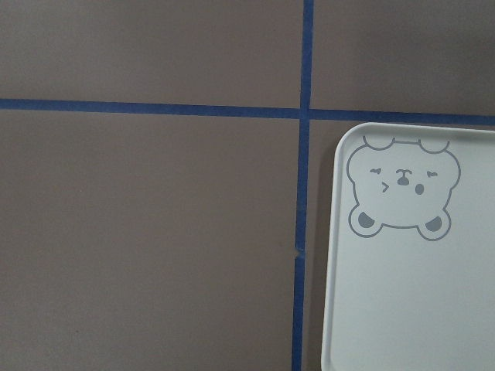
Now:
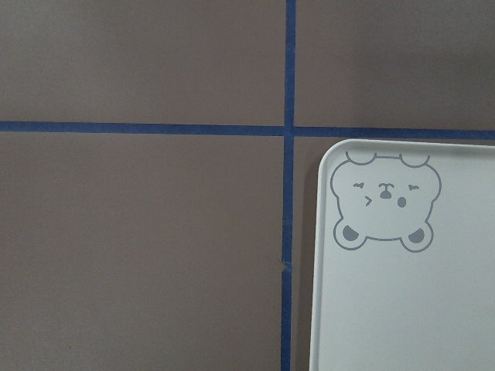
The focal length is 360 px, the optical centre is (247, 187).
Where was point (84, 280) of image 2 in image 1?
[92, 263]
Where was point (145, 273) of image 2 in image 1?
[154, 258]
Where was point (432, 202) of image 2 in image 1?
[451, 189]
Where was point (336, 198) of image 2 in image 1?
[353, 184]
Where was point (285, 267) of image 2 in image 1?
[298, 253]
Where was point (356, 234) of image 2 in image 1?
[372, 221]
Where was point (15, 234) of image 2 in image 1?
[22, 215]
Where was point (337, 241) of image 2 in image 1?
[352, 228]
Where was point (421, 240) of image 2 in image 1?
[438, 229]
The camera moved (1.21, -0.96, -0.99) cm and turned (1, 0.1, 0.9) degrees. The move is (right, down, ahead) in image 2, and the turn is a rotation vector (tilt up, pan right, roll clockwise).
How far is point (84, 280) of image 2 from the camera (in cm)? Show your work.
In image 1: (92, 263)
Lens distortion: small
Corrected for the turn = (92, 263) rotated by (-1, -0.1, -0.9) degrees = (92, 272)
Disparity in x = 92 - 84 = 8 px, too small to triangulate
Estimated depth ≈ 35.6 cm
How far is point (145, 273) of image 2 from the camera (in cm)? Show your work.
In image 1: (154, 258)
Lens distortion: small
Corrected for the turn = (154, 258) rotated by (-1, -0.1, -0.9) degrees = (154, 266)
Disparity in x = 154 - 145 = 9 px, too small to triangulate
Estimated depth ≈ 35.7 cm
